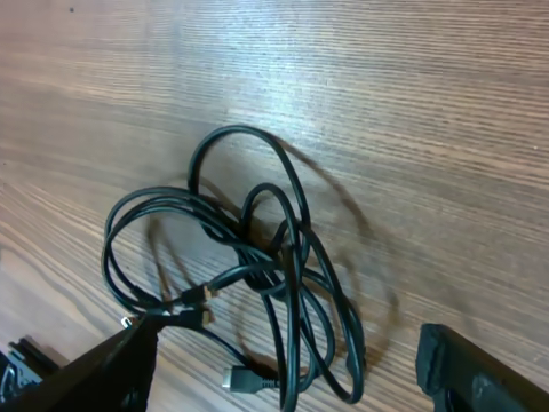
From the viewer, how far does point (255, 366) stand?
12.39 inches

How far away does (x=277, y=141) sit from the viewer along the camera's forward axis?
276 mm

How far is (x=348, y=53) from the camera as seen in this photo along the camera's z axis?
23.9 centimetres

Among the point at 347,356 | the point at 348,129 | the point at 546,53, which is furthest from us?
the point at 347,356

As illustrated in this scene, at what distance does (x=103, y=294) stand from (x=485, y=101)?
1.357 feet

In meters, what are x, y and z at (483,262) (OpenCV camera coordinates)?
(0.122, 0.033, 0.210)

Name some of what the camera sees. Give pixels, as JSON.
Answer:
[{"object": "cables", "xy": [273, 275]}]

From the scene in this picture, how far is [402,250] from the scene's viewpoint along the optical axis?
9.26 inches

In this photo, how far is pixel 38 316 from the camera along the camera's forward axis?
1.694ft

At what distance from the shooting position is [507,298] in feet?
0.673

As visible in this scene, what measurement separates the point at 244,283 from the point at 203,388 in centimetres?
12.4

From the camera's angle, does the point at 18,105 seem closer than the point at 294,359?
No

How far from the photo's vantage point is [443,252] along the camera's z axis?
0.727 ft

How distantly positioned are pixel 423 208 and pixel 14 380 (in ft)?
1.939

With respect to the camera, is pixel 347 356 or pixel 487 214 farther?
pixel 347 356

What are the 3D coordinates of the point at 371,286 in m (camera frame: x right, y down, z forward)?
(0.066, 0.055, 0.250)

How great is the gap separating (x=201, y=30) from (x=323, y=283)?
222 millimetres

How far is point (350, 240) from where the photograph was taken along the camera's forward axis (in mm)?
254
